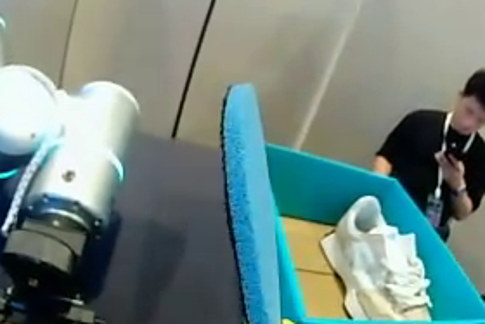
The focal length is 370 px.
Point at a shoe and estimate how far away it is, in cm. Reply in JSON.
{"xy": [376, 260], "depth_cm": 52.6}
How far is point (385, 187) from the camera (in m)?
0.692
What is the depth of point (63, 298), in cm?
29.1
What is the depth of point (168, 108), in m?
1.573
